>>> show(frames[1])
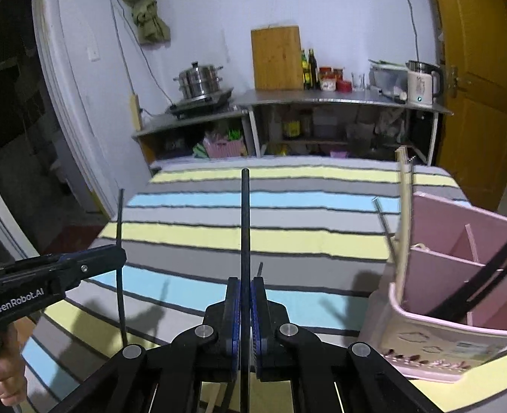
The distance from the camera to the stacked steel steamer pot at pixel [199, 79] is 46.2 inches.
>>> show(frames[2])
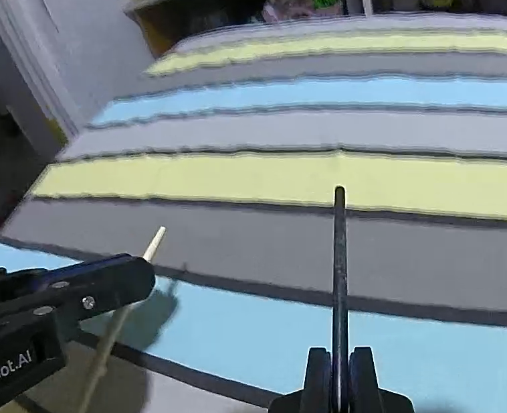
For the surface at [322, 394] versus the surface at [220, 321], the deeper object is the surface at [220, 321].
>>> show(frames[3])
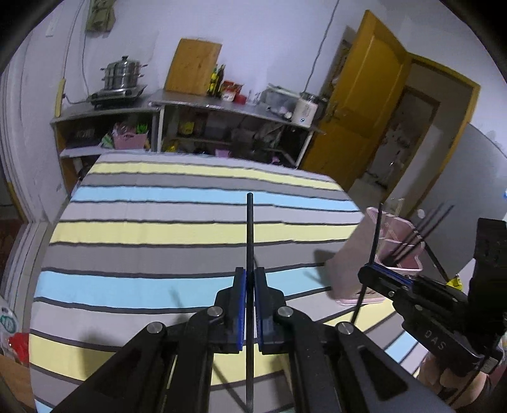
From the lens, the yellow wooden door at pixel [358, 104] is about 48.5 inches away.
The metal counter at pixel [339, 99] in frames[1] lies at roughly 39.3 inches from the camera.
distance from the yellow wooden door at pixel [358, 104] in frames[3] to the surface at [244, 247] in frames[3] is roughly 64.8 inches
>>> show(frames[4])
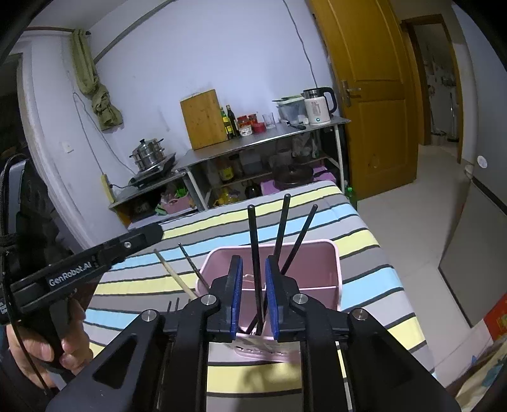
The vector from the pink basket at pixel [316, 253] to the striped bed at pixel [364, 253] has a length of 6.7 inches.
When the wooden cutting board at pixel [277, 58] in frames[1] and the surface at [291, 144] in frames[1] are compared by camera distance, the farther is the surface at [291, 144] in frames[1].
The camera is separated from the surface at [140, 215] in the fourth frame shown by 55.7 inches.
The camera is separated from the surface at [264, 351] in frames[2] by 6.7 inches.
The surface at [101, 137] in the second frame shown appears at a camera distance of 15.4 inches.
